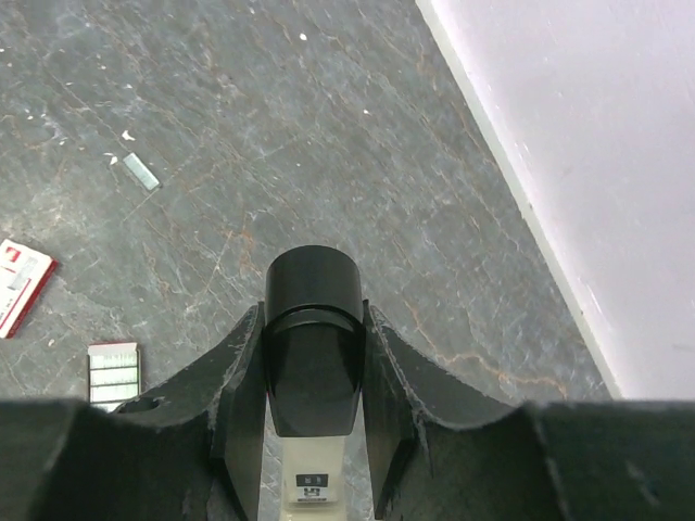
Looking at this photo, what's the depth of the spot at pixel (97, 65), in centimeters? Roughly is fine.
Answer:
40 centimeters
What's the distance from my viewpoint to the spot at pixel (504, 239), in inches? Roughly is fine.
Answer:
21 inches
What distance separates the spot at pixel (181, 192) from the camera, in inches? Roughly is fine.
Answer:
16 inches
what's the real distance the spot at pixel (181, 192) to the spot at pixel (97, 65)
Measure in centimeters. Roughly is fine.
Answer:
13 centimeters
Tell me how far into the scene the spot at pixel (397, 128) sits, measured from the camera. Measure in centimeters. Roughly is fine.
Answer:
50 centimeters
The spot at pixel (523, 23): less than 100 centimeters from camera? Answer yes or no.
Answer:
yes
